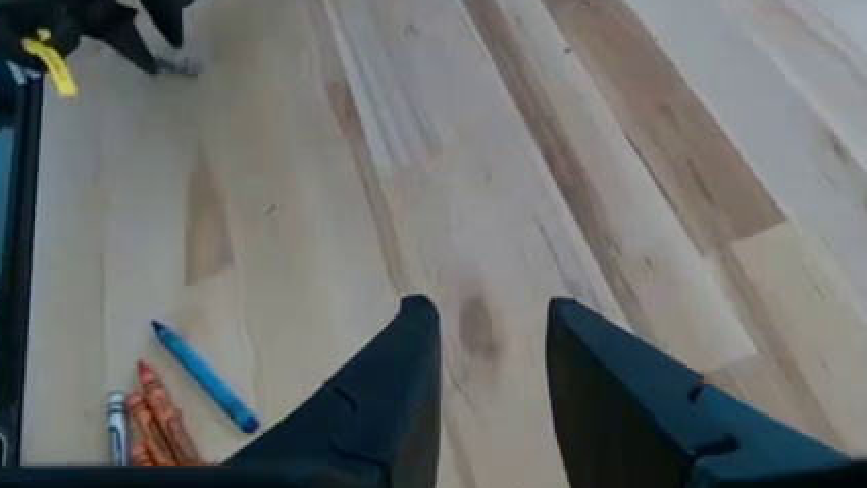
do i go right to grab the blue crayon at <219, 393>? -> no
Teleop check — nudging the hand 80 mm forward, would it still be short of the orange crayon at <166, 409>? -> yes
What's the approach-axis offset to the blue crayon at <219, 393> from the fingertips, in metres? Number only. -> 0.180
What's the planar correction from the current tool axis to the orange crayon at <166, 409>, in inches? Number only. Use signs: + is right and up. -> (-5.9, -6.1)
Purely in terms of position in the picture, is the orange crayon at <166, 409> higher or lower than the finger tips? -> lower
